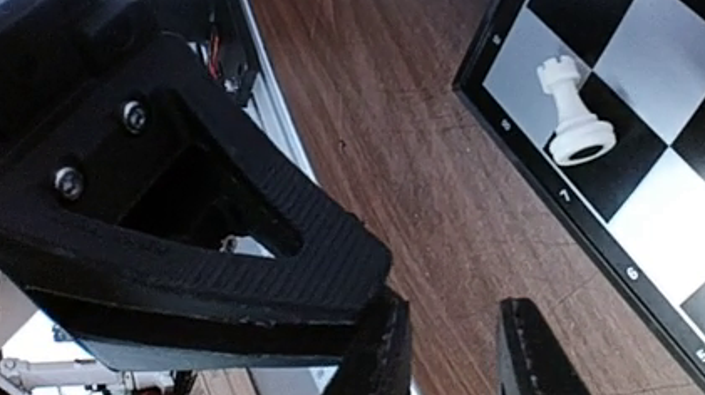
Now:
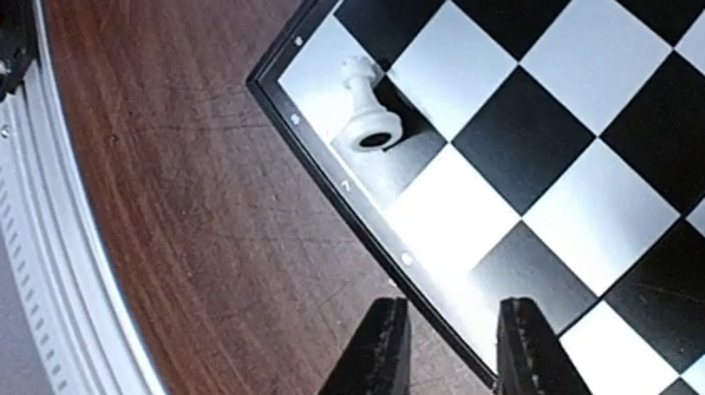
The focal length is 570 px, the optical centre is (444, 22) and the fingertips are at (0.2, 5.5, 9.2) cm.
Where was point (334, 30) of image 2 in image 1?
[530, 25]
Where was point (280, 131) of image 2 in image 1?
[493, 137]
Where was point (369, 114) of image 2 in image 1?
[577, 127]
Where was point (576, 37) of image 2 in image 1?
out of view
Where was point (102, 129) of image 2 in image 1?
[330, 135]
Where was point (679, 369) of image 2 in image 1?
out of view
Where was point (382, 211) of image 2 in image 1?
[605, 223]
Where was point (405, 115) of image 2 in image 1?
[617, 120]
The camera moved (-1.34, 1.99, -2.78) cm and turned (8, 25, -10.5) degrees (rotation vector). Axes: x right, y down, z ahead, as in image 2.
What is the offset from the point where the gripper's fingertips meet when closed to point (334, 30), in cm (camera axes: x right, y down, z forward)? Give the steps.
In image 1: (530, 25)
Lens distortion: small
With the camera's turn undone = (530, 25) rotated by (-8, -25, 10.5) degrees = (267, 100)
Shift in y = 100 - 30 = 70 px
Pixels from centre = 100 - 22 = 78 px
Depth = (focal length * move down - pixels from centre * move ahead) / shift = (570 * 1.99 - 78 * (-2.78)) / 70 = (1134.3 - (-216.84)) / 70 = 1351.14 / 70 = 19.3 cm
Right of the camera = (x - centre x) * depth / focal length = (334 - 444) * 19.3 / 570 = -3.7 cm
Down from the camera = (y - centre y) * depth / focal length = (30 - 22) * 19.3 / 570 = 0.3 cm
Offset = (right, down, depth) - fingertips = (-3.7, 0.3, 19.3) - (0.2, 5.5, 9.2) = (-3.9, -5.2, 10.1) cm
Between the fingers? no
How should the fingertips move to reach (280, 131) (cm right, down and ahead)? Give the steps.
In image 1: (493, 137)
Lens distortion: small
With the camera's turn undone = (493, 137) rotated by (-8, -25, 10.5) degrees = (200, 218)
Shift in y = 218 - 131 = 87 px
Pixels from centre = 218 - 22 = 196 px
Depth = (focal length * move down - pixels from centre * move ahead) / shift = (570 * 1.99 - 196 * (-2.78)) / 87 = (1134.3 - (-544.88)) / 87 = 1679.18 / 87 = 19.3 cm
Right of the camera ~ -5.8 cm
Down from the camera ~ 3.8 cm
Offset = (right, down, depth) - fingertips = (-5.8, 3.8, 19.3) - (0.2, 5.5, 9.2) = (-6.0, -1.7, 10.1) cm
Between the fingers? no
